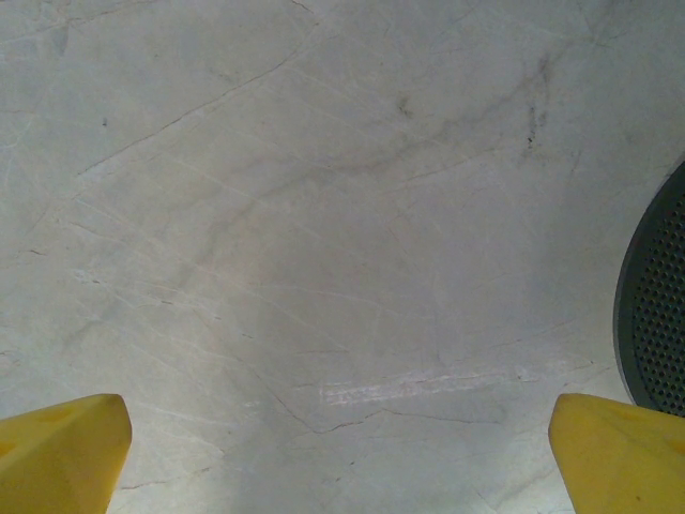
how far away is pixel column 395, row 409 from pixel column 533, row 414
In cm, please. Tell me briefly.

7.1 cm

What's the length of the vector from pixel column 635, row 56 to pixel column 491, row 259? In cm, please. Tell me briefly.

Best guess: 10.5 cm.

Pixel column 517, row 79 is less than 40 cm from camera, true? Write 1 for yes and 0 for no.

1

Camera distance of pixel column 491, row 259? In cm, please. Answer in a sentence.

The camera is 19.3 cm from pixel column 491, row 259.

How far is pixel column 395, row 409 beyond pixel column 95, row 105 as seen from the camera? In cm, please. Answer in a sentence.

Pixel column 395, row 409 is 3.6 cm farther back.

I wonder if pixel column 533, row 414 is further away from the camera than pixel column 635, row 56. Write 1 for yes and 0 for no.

1

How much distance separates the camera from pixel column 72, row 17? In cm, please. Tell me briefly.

Looks like 16.4 cm.

